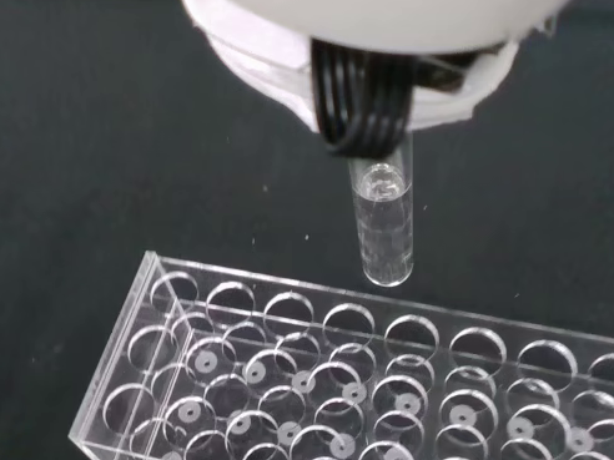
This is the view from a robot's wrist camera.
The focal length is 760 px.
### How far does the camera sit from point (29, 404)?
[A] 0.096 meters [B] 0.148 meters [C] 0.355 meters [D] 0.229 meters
C

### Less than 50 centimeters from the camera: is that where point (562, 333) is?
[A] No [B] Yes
B

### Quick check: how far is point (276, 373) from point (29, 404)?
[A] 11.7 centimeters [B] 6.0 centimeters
A

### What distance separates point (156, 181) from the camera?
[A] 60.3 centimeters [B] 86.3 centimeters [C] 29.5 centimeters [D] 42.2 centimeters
D

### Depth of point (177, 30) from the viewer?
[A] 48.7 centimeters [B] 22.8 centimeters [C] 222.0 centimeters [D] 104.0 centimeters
A

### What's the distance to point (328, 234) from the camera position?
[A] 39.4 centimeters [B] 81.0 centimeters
A

